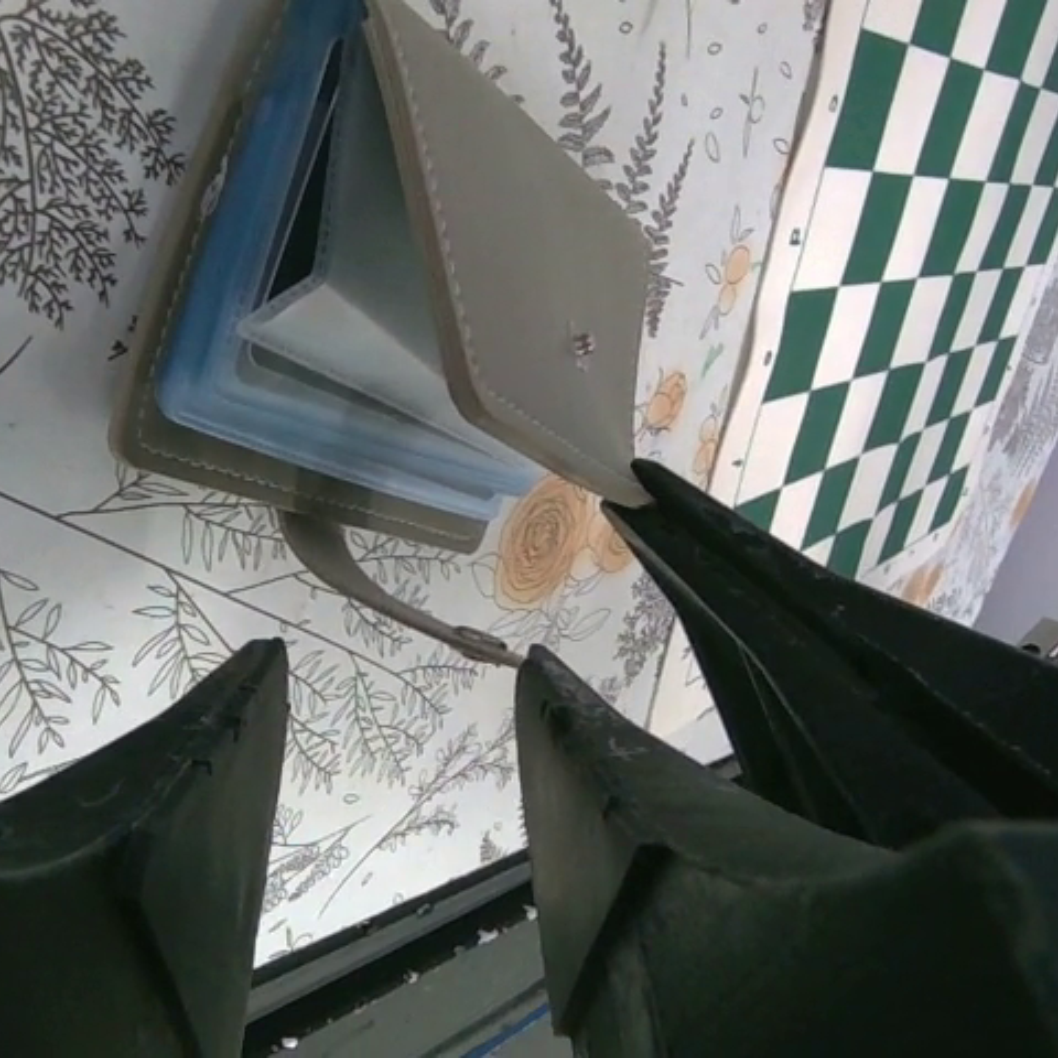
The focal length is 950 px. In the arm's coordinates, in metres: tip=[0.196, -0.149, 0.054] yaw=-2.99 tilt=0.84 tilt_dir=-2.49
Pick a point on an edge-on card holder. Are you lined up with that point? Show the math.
Edge-on card holder: at (532, 247)
Going straight down, the gripper lands at: (228, 553)
Offset right in the picture ≈ 0.032 m
Offset up in the picture ≈ 0.058 m
Picture right, in the arm's axes = (cos(yaw), sin(yaw)) = (cos(-2.99), sin(-2.99)) = (-0.989, -0.151)
Picture up, in the arm's axes = (-sin(yaw), cos(yaw)) = (0.151, -0.989)
Move = offset right × picture right + offset up × picture up = 0.032 × (-0.989, -0.151) + 0.058 × (0.151, -0.989) = (-0.023, -0.062) m
Target = tip + move = (0.196, -0.149) + (-0.023, -0.062) = (0.173, -0.211) m
Length of the move = √((-0.023)² + (-0.062)²) = 0.066 m
Lined up (within 0.02 m)? 0.066 ≥ 0.02, so no
